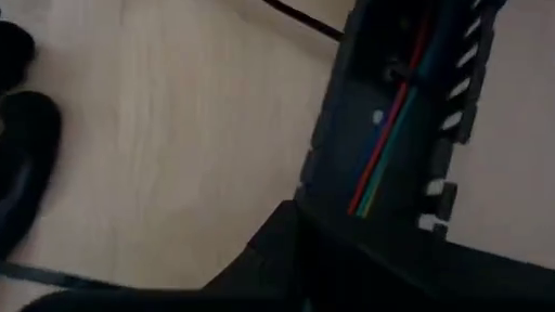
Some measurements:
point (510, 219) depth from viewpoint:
6.2 inches.
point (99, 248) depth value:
6.9 inches.
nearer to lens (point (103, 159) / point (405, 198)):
Point (405, 198).
